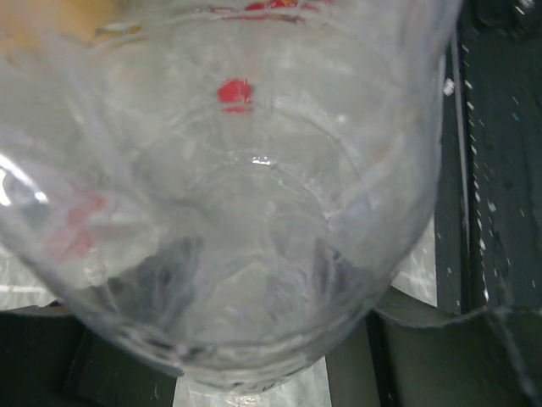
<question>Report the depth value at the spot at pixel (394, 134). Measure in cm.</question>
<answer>about 32.2 centimetres</answer>
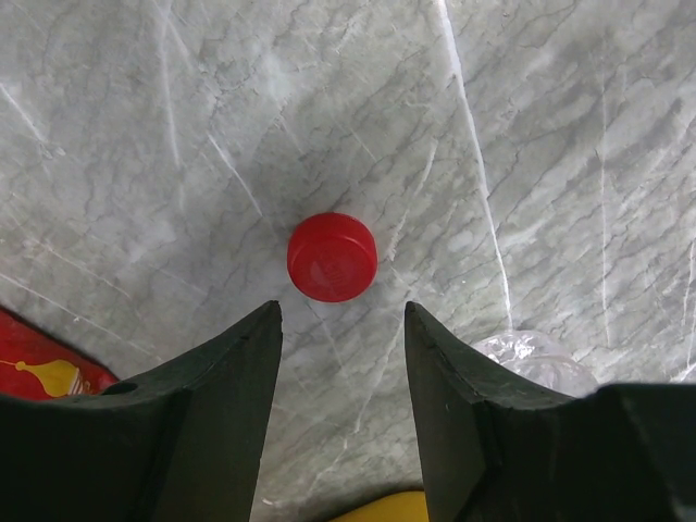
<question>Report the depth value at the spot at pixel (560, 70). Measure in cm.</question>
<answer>about 12.6 centimetres</answer>
